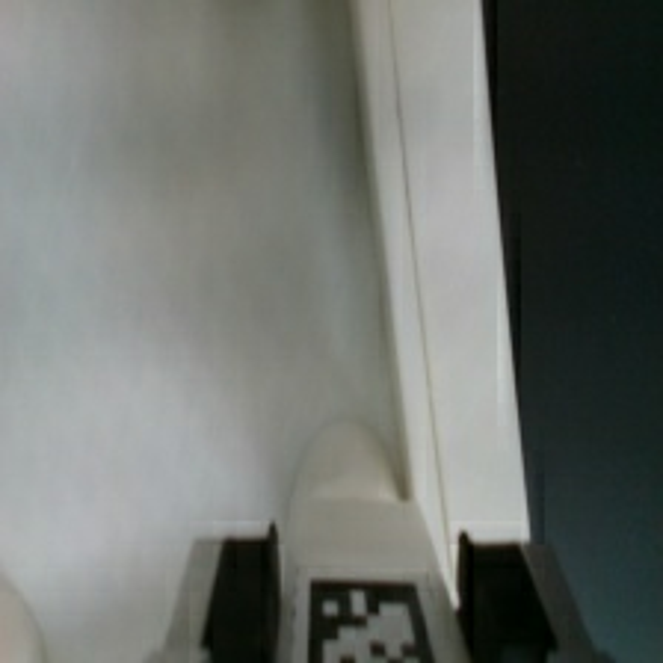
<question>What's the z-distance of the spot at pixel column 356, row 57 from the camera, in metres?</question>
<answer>0.127 metres, roughly.</answer>
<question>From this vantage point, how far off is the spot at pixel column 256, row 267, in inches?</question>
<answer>The camera is 5.4 inches from the spot at pixel column 256, row 267.</answer>
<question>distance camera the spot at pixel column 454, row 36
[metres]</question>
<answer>It's 0.106 metres away.</answer>
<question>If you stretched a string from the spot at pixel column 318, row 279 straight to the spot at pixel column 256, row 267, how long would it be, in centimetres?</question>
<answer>I'd say 1.8 centimetres.</answer>
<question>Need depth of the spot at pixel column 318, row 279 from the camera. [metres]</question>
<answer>That's 0.137 metres.</answer>
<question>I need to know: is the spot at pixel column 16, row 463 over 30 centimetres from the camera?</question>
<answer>No</answer>
